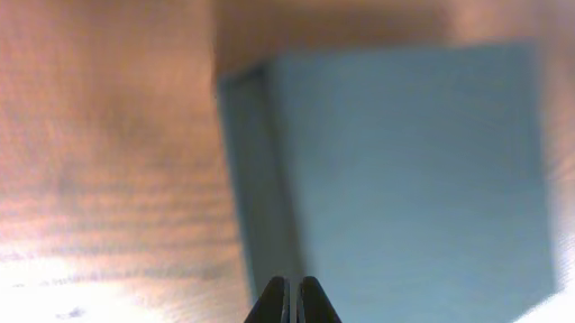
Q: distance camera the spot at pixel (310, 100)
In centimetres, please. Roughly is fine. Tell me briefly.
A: The depth of the spot at pixel (310, 100) is 15 cm.
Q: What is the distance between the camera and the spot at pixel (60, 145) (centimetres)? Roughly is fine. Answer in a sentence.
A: The camera is separated from the spot at pixel (60, 145) by 19 cm.
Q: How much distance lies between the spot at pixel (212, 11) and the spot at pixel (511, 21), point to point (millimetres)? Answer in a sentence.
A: Measured point to point, the spot at pixel (212, 11) and the spot at pixel (511, 21) are 315 mm apart.
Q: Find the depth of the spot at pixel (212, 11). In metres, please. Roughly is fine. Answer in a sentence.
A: From where the picture was taken, the spot at pixel (212, 11) is about 0.22 m away.
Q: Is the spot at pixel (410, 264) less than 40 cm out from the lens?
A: yep
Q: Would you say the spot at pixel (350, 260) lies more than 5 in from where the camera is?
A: yep
